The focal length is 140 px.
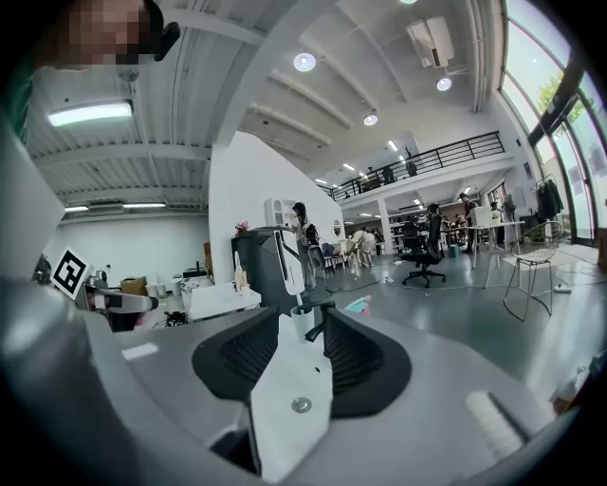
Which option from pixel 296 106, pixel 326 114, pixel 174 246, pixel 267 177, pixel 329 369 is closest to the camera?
pixel 329 369

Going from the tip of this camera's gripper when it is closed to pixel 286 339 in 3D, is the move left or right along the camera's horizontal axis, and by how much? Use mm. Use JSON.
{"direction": "left", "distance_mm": 47}

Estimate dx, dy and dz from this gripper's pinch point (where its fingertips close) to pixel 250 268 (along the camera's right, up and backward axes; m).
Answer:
(-0.519, -0.253, -1.320)

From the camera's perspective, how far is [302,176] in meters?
3.637

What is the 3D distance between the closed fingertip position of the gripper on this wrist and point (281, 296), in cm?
147.6

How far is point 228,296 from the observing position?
102.5cm

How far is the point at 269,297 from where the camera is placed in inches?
54.83

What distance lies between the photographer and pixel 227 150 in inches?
65.95

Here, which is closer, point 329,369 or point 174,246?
point 329,369

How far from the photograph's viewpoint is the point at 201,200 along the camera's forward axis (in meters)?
3.223

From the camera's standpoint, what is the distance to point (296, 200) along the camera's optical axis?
11.136 ft

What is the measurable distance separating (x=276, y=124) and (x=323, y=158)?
9.631ft

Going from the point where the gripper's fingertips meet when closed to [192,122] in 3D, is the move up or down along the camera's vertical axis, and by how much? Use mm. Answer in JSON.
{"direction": "up", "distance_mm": 1551}

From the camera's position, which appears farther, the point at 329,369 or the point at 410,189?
the point at 410,189

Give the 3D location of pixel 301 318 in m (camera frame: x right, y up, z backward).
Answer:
(-0.002, -0.260, -0.433)

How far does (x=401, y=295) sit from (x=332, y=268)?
7.103ft

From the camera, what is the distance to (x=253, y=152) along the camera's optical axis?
109.66 inches

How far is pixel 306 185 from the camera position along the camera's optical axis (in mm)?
3683

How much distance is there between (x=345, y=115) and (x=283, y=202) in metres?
4.879

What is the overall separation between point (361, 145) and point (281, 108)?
3590mm

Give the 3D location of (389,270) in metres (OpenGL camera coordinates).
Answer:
(1.843, -0.662, -2.717)

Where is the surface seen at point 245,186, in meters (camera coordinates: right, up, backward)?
(-1.100, 1.015, -2.606)

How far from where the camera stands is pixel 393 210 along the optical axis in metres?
6.008

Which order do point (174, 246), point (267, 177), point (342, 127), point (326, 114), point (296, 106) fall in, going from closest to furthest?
point (267, 177) → point (174, 246) → point (296, 106) → point (326, 114) → point (342, 127)

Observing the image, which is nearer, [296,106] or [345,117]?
[296,106]

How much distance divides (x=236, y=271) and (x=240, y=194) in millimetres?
1964

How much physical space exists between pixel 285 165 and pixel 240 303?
3352 millimetres
